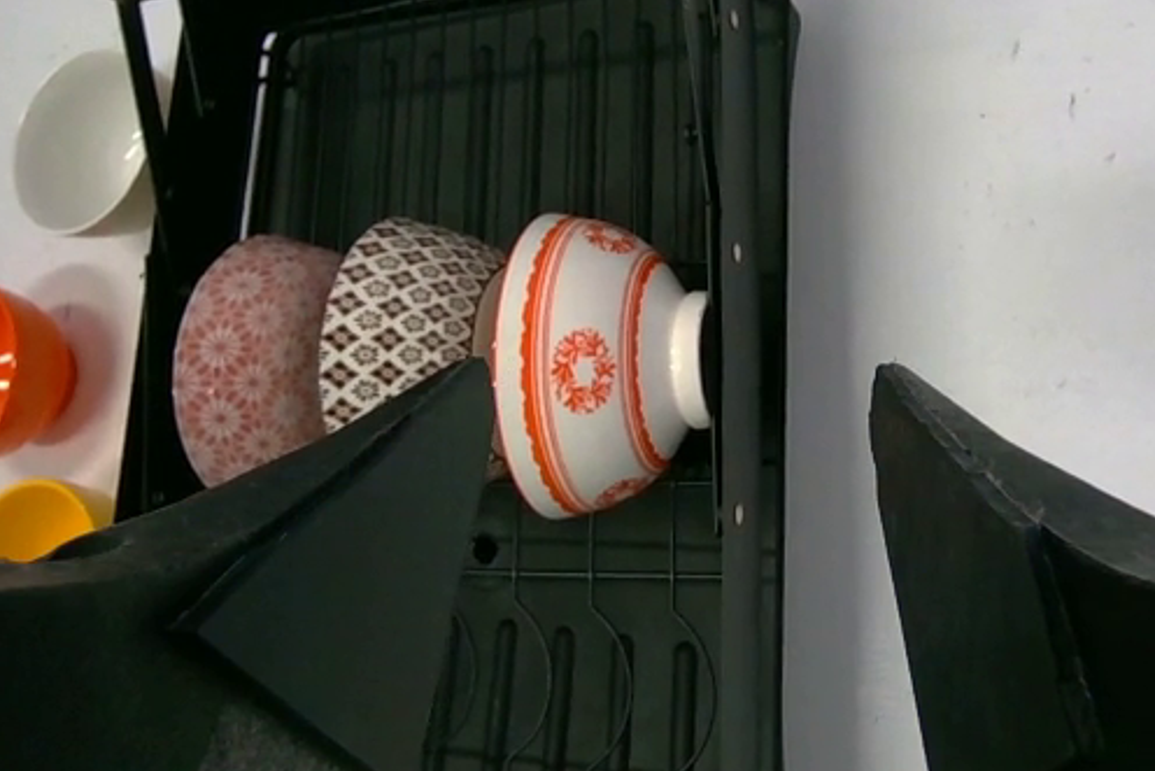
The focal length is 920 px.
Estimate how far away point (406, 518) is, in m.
0.109
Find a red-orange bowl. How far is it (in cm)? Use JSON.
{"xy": [8, 362], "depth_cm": 56.0}
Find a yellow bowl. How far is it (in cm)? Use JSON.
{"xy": [33, 518], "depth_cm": 50.8}
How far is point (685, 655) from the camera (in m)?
0.383
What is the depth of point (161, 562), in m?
0.068
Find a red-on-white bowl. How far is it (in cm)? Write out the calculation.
Location: (599, 392)
Opposite edges: (594, 222), (605, 506)
Size in the image = √((605 − 594)² + (506 − 222)²) = 284 px
Actual size ≈ 10.0 cm
Distance from the camera = focal length × actual size ÷ size in the image = 920 × 10.0 ÷ 284 = 32.4 cm
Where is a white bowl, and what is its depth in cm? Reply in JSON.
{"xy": [80, 147], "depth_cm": 56.0}
